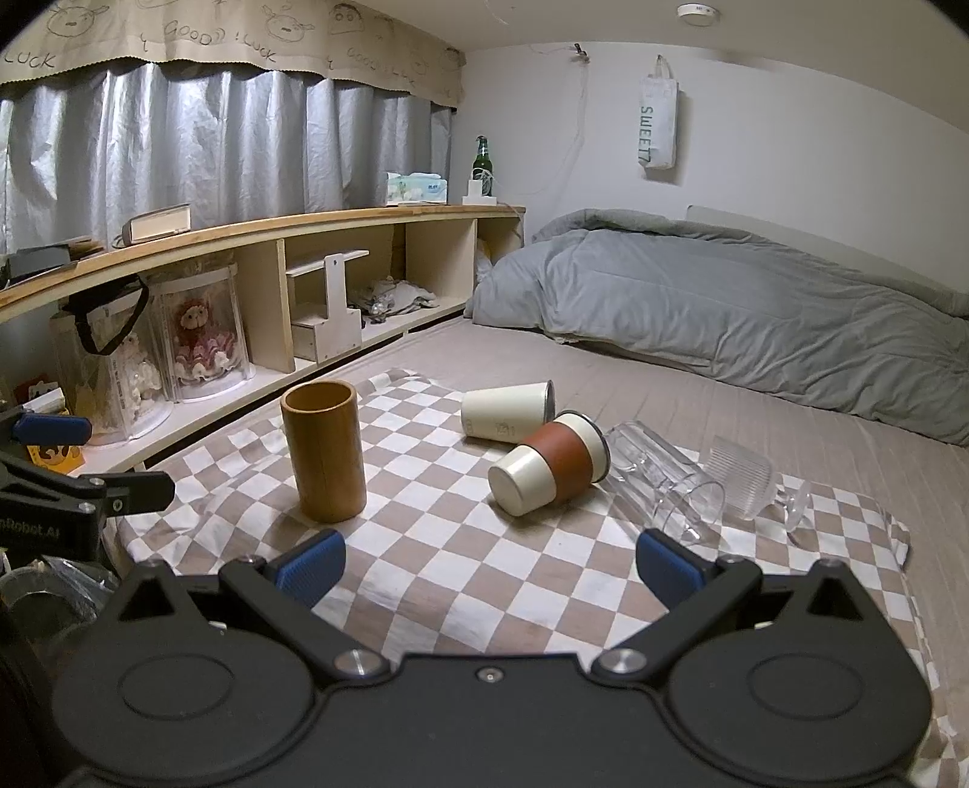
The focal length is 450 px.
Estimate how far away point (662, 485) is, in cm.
38.8
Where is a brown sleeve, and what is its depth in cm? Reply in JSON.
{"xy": [553, 459], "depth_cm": 42.4}
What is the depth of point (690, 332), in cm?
101.8
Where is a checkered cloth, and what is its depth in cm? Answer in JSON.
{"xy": [461, 546], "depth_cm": 39.6}
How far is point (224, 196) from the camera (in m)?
0.807
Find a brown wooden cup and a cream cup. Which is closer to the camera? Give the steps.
Brown wooden cup: pixel (324, 450), depth ≈ 37.6 cm
Cream cup: pixel (507, 410), depth ≈ 52.2 cm
Comparison: 37.6 < 52.2
Closer: brown wooden cup
